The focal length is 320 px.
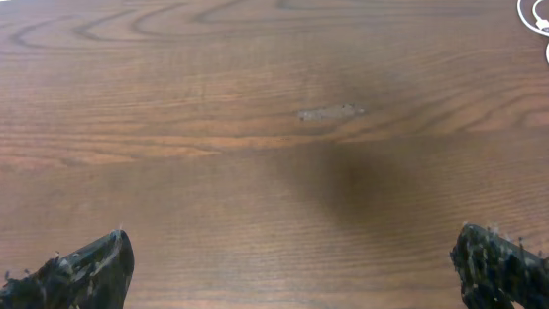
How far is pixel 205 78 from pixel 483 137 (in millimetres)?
362

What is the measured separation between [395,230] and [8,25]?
68.5 cm

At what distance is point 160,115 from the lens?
0.431 meters

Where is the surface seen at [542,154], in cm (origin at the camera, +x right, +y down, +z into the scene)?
(30.2, 0.0, 34.9)

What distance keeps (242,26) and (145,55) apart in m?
0.153

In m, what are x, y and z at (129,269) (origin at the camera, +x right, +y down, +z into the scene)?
(-0.043, 0.034, 0.097)

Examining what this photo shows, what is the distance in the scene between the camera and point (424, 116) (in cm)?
38.6

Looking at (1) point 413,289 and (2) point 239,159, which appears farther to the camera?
(2) point 239,159

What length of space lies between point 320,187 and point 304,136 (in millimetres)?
69

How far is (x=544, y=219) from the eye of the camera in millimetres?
319

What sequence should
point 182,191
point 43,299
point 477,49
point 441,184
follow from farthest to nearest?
1. point 477,49
2. point 182,191
3. point 441,184
4. point 43,299

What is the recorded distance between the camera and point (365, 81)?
0.419 meters

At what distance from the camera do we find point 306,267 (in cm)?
32.7

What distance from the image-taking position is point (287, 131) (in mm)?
399

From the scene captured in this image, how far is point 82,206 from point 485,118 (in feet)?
1.610

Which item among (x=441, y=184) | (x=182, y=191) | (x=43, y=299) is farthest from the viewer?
(x=182, y=191)

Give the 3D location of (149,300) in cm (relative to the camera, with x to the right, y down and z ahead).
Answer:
(-12.6, 14.7, 33.1)

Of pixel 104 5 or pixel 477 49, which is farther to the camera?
pixel 104 5

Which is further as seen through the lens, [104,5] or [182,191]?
[104,5]

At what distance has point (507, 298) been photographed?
7.7 centimetres

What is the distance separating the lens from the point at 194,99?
43.7 cm

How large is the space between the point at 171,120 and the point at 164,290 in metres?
0.206

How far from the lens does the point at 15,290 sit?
6.6 cm
